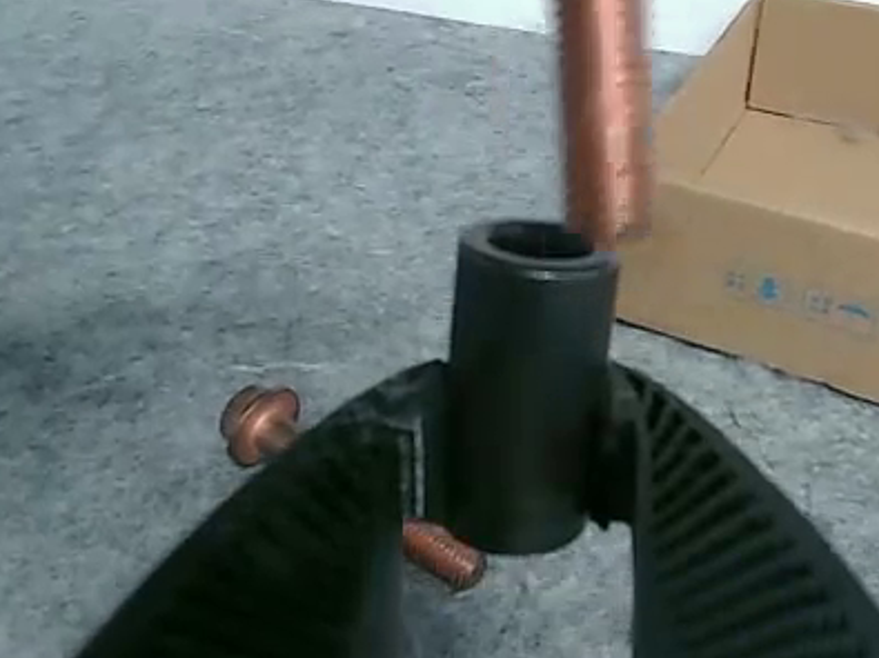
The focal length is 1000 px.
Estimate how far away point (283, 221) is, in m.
0.338
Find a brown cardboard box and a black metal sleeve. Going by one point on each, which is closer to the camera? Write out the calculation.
Brown cardboard box: at (835, 132), depth ~ 39.3 cm
Black metal sleeve: at (532, 318), depth ~ 11.3 cm
Comparison: 11.3 < 39.3
Closer: black metal sleeve
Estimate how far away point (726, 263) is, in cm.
26.6
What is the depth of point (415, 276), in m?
0.313
